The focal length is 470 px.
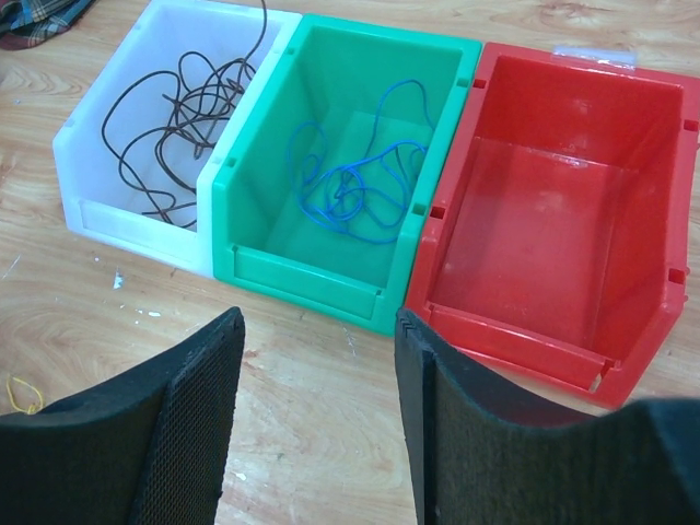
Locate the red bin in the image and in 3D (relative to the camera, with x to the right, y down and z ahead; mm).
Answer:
[558, 219], at (140, -29, 317)

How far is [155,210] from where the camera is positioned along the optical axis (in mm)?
356

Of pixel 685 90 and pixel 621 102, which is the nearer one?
pixel 685 90

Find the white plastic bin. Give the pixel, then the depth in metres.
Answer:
[115, 213], 0.308 metres

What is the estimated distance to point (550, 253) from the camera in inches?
12.12

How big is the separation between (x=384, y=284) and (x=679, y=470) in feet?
0.913

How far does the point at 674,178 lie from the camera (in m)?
0.236

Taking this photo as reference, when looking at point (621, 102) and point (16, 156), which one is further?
point (16, 156)

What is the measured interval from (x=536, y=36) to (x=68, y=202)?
38.0cm

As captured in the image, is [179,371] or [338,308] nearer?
[179,371]

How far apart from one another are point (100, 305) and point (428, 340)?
0.971 ft

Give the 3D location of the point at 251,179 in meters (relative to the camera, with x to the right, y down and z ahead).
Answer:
(-0.060, -0.050, 0.285)

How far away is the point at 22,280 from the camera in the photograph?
1.143 ft

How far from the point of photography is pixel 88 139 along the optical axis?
307mm

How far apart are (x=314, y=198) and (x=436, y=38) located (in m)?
0.133

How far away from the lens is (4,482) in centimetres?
4.7

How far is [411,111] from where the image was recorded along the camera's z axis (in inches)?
13.67

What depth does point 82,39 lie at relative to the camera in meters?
0.450

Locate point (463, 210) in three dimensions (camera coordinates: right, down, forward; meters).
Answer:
(0.078, -0.036, 0.327)
